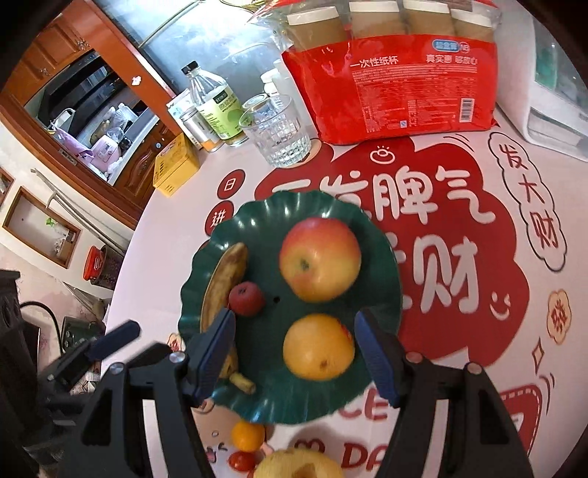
**Question:** Of the spotted banana @ (224,272) and the orange @ (317,348), which one is farther from the camera?
Options: the spotted banana | the orange
**Answer:** the spotted banana

**Question:** Answer this for the image: the vinegar bottle @ (215,100) closer to the camera than the small red fruit @ (246,299)?
Options: Yes | No
**Answer:** No

**Question:** Please report the distance between the lens and the red-yellow apple @ (319,259).
Options: 16.5 centimeters | 34.2 centimeters | 8.0 centimeters | 3.8 centimeters
**Answer:** 16.5 centimeters

**Question:** Tell me the distance from the viewpoint to the dark green scalloped plate @ (267,361).
Options: 19.8 centimeters | 29.3 centimeters
**Answer:** 19.8 centimeters

**Question:** Work out how much farther the yellow box @ (176,169) lies from the camera than point (352,289) does.
Options: 20.4 centimeters | 43.0 centimeters
**Answer:** 20.4 centimeters

**Question:** Which is farther from the spot the photo was taken from, point (172,210) or point (396,106)?
Options: point (396,106) | point (172,210)
**Answer:** point (172,210)

